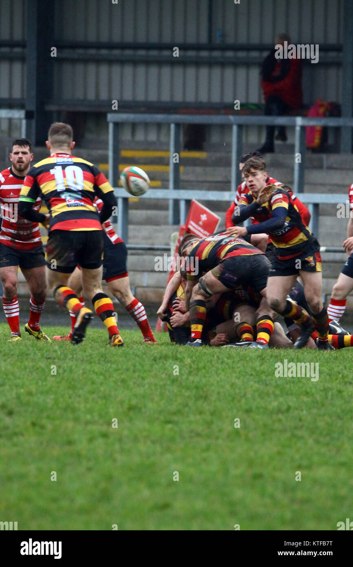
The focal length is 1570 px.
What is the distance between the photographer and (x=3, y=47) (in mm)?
40500

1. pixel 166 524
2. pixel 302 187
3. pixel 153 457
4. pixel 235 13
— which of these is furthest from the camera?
pixel 235 13

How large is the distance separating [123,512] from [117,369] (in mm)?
4929

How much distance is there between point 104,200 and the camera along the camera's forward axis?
47.5 ft

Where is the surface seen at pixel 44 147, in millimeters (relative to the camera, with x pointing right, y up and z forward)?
(-3151, 3248, 37500)

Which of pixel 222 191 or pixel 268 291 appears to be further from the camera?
pixel 222 191

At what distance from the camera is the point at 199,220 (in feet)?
74.9

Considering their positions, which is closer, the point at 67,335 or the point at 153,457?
the point at 153,457

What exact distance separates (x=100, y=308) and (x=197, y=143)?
79.9ft

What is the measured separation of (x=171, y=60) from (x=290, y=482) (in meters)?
32.5

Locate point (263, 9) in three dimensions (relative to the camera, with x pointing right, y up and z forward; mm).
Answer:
(2156, 6770, 39000)

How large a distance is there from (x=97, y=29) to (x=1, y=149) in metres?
4.49

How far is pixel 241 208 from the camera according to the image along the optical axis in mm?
15586

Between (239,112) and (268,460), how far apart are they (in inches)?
1211

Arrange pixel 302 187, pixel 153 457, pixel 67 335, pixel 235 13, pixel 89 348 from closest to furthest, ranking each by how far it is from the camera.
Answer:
pixel 153 457 → pixel 89 348 → pixel 67 335 → pixel 302 187 → pixel 235 13

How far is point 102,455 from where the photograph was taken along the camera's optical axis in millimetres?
8344

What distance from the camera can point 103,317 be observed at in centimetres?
1447

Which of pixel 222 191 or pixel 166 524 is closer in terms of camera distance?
pixel 166 524

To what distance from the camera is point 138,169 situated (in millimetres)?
17062

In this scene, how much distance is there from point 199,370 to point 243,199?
488cm

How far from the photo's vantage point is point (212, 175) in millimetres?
34344

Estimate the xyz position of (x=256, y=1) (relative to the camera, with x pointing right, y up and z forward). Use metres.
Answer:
(1.98, 6.99, 39.12)

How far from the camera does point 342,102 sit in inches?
1400
